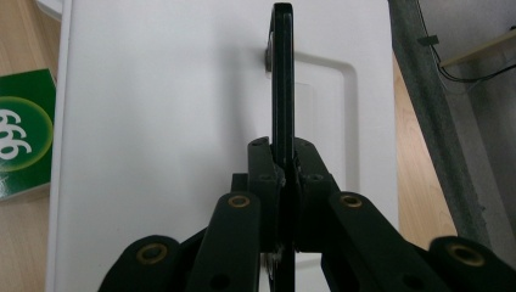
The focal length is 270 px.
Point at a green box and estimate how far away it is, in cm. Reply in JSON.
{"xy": [27, 88], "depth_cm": 19.6}
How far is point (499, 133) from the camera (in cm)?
143.8
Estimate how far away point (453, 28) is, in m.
1.429
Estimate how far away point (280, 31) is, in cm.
9.6
